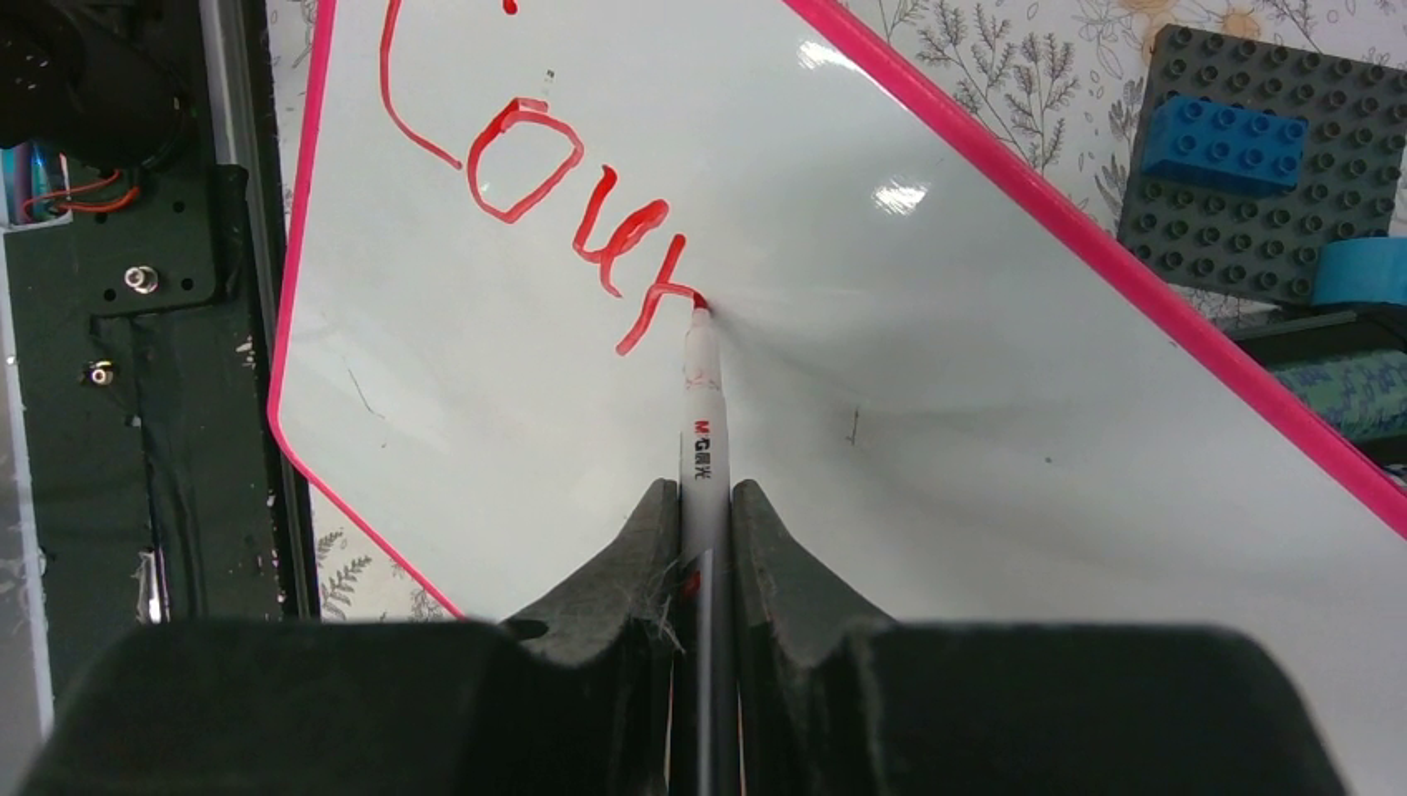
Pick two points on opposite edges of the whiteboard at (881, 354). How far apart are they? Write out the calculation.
True size ≈ 29.6 cm
Opposite edges: (292, 238), (1349, 446)
Size in pixels = √((1349 - 292)² + (446 - 238)²) = 1077 px
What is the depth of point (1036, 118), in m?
0.369
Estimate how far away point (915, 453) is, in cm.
17.6
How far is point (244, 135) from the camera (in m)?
0.373
